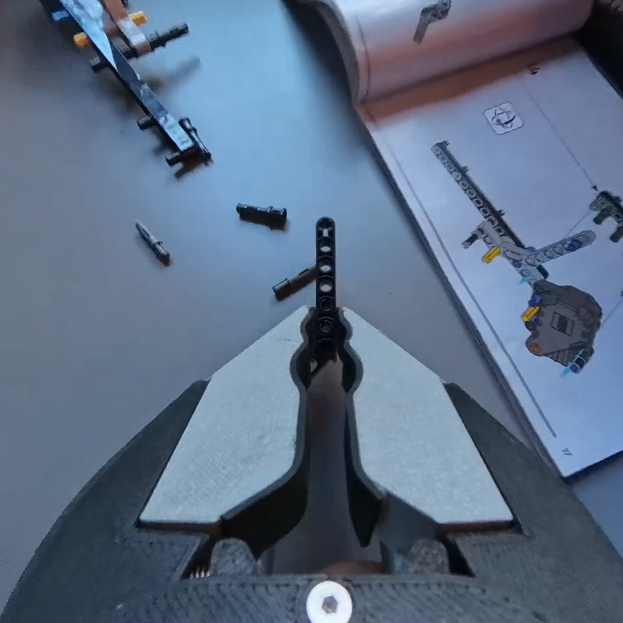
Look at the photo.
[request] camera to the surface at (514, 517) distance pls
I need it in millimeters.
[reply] 60 millimeters
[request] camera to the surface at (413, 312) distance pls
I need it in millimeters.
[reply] 168 millimeters
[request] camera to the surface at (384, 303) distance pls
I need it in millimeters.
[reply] 171 millimeters
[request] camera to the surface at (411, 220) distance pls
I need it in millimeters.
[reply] 185 millimeters
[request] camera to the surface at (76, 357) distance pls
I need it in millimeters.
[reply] 172 millimeters
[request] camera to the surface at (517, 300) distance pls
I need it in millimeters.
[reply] 164 millimeters
